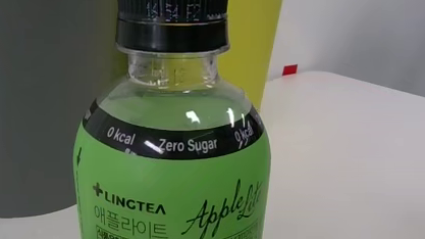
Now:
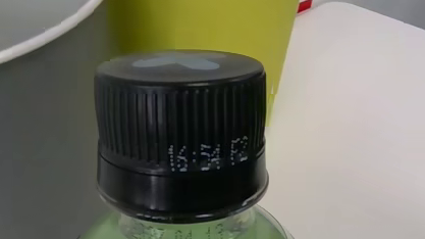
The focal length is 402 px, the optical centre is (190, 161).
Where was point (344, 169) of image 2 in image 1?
[328, 166]
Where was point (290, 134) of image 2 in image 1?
[276, 142]
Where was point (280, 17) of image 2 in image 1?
[266, 7]
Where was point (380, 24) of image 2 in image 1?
[358, 86]
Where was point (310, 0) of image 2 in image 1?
[295, 66]
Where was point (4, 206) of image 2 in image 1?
[0, 102]
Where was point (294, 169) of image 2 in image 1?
[279, 163]
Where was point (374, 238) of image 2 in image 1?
[359, 210]
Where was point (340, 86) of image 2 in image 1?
[323, 118]
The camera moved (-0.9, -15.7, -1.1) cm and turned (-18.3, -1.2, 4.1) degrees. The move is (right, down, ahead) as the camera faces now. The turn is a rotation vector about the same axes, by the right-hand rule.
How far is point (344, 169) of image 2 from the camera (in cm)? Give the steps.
In image 1: (328, 166)
Lens distortion: small
Corrected for the turn = (328, 166) rotated by (18.3, 1.2, -4.1) degrees = (340, 22)
Shift in y = 22 - 169 = -147 px
Pixels from centre = 22 - 161 = -139 px
Depth = (focal length * move down - pixels from centre * move ahead) / shift = (402 * (-15.7) - (-139) * (-1.1)) / (-147) = (-6311.4 - 152.9) / (-147) = -6464.3 / (-147) = 44.0 cm
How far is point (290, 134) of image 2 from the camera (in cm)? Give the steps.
In image 1: (276, 142)
Lens distortion: small
Corrected for the turn = (276, 142) rotated by (18.3, 1.2, -4.1) degrees = (285, -1)
Shift in y = -1 - 134 = -135 px
Pixels from centre = -1 - 161 = -162 px
Depth = (focal length * move down - pixels from centre * move ahead) / shift = (402 * (-15.7) - (-162) * (-1.1)) / (-135) = (-6311.4 - 178.2) / (-135) = -6489.6 / (-135) = 48.1 cm
